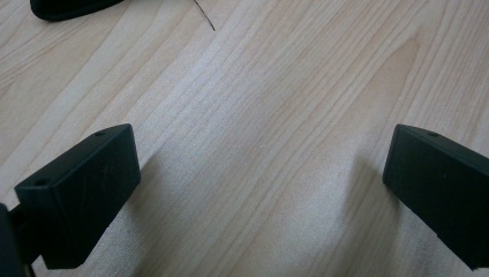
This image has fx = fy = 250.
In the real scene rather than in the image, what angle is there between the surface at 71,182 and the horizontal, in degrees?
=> 84°
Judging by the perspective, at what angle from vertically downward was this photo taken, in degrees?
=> 22°
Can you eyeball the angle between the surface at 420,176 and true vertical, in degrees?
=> 8°
